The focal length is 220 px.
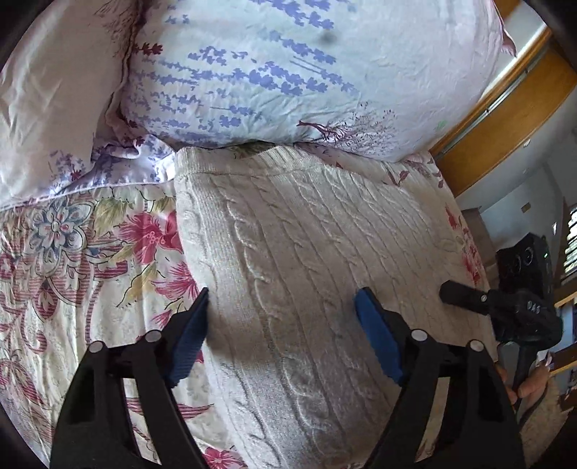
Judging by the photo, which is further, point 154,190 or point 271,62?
point 154,190

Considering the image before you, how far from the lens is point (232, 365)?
0.08 metres

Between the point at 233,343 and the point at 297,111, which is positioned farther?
the point at 297,111

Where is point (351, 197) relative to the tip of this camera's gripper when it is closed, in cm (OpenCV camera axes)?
(5.3, -6.7, 4.6)

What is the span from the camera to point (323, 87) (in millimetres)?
134

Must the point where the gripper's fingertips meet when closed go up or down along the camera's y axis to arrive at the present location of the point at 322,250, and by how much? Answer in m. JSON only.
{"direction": "up", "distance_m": 0.026}

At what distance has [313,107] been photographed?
15.3 cm

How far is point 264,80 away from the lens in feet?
0.40

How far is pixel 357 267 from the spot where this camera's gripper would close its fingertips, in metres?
0.05

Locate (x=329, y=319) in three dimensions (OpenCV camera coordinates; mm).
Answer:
(20, 41, 102)

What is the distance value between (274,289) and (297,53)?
14.2cm

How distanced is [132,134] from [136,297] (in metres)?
0.12

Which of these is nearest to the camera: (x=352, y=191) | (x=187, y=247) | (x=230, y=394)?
(x=230, y=394)

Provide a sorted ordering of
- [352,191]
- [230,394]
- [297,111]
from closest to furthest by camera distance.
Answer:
[230,394] → [297,111] → [352,191]

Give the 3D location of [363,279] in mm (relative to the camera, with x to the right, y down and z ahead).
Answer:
(46, 26, 127)

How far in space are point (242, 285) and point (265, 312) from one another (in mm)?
16

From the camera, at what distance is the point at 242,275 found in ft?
0.33

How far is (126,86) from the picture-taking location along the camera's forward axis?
0.10 metres

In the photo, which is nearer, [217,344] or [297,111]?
[217,344]

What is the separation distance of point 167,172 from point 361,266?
0.15m

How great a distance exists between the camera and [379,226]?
0.538ft

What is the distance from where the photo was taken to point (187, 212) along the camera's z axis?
0.12 m

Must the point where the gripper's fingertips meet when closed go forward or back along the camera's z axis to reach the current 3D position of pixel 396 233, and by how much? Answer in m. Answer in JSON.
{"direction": "forward", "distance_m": 0.035}

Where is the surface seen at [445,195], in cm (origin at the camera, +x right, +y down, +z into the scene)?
(33.1, -8.3, 37.3)

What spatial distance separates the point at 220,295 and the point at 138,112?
144 millimetres

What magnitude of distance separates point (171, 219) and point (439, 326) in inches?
8.37

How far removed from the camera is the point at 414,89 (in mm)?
139
